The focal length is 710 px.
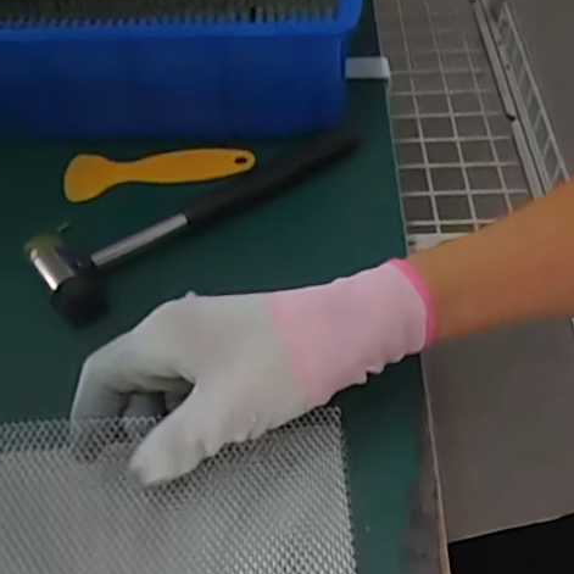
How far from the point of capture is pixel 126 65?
1.544 feet

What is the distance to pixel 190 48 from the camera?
0.45 m

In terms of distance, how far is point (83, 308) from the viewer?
0.41 meters

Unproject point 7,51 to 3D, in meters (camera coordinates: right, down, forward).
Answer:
(-0.172, -0.144, 0.462)

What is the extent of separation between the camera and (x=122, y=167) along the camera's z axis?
1.622 feet

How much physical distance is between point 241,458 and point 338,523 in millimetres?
53

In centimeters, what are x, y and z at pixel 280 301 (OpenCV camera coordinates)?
(-0.2, 0.7, 31.9)

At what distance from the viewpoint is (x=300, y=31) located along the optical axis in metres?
0.44

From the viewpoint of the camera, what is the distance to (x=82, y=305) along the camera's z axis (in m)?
0.41

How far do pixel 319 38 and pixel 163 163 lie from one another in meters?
0.13

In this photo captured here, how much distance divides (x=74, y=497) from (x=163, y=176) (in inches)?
9.38

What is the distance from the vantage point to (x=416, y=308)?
0.31 m

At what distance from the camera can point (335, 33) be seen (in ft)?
1.43

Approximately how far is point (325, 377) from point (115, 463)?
0.341 ft

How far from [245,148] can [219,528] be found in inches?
10.65

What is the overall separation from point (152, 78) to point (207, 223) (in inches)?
4.42

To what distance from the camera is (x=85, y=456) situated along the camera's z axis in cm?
31.9

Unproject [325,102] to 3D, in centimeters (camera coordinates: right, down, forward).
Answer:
(2.8, -12.5, 50.2)
